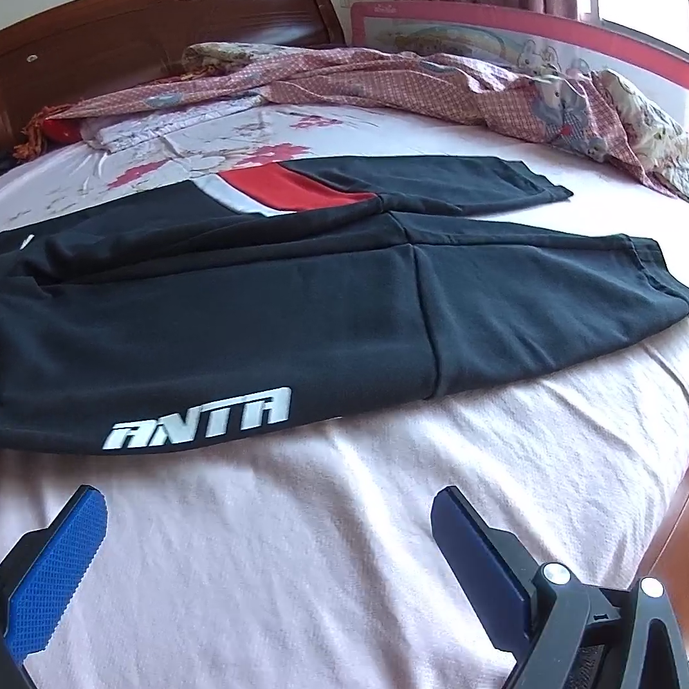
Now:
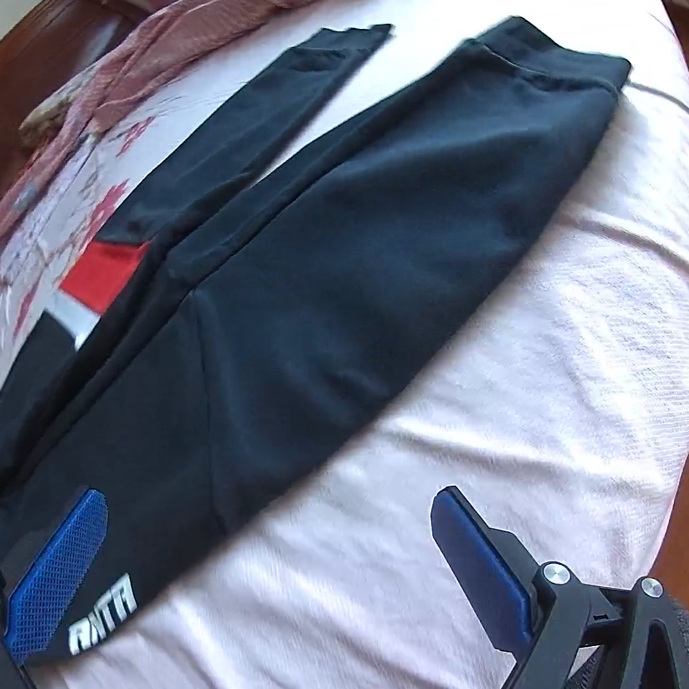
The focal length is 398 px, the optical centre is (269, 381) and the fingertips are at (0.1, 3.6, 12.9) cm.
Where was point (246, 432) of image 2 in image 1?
[464, 340]
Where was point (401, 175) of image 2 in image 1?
[574, 274]
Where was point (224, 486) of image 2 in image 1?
[450, 360]
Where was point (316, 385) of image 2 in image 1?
[513, 339]
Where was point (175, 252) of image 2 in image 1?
[400, 215]
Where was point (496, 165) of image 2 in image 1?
[624, 301]
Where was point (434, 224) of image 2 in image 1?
[586, 307]
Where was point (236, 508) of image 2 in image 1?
[451, 380]
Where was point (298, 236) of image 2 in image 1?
[503, 264]
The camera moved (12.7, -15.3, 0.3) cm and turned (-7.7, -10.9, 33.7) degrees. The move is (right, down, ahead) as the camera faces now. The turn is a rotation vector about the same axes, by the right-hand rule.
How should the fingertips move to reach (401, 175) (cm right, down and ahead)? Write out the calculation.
In image 1: (574, 274)
Lens distortion: too large to triangulate
Depth ≈ 19.1 cm
Right of the camera ≈ 7.3 cm
Down from the camera ≈ -11.4 cm
From the fingertips = (right, down, depth) - fingertips = (7.3, -11.4, 19.1) - (0.1, 3.6, 12.9) = (7.2, -15.0, 6.2) cm
Would the fingertips close on that exact spot? no
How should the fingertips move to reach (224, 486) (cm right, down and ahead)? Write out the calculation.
In image 1: (450, 360)
Lens distortion: noticeable, but triangulation still works here
With the camera's turn undone = (450, 360) rotated by (7.7, 10.9, -33.7) degrees = (488, 168)
Disparity in y = 168 - 486 = -318 px
Pixels from centre = 168 - 381 = -213 px
Depth = (focal length × move down - pixels from centre × move ahead) / disparity = (398 × (-15.3) - (-213) × 0.3) / (-318) = (-6089.4 - (-63.9)) / (-318) = -6025.5 / (-318) = 18.9 cm
Right of the camera = (x - centre x) × depth / focal length = (224 - 269) × 18.9 / 398 = -2.1 cm
Down from the camera = (y - centre y) × depth / focal length = (486 - 381) × 18.9 / 398 = 5.0 cm
From the fingertips = (right, down, depth) - fingertips = (-2.1, 5.0, 18.9) - (0.1, 3.6, 12.9) = (-2.2, 1.4, 6.0) cm
Would the fingertips close on that exact spot? no
